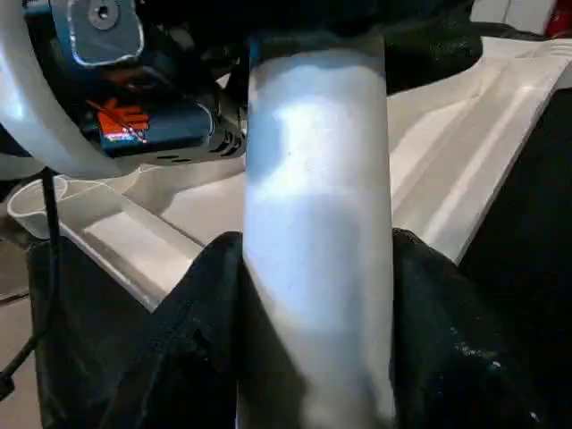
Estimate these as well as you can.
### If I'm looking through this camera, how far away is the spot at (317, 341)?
7.7 centimeters

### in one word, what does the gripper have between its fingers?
tube

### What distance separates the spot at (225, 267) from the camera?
8.2 centimeters

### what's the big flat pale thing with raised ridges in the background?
it looks like a white plastic panel with raised edges and ribs.

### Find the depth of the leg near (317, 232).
8.1 centimeters

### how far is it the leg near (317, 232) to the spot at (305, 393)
3.5 centimeters

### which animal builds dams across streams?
a beaver

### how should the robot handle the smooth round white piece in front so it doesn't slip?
grip it firmly and evenly from both sides

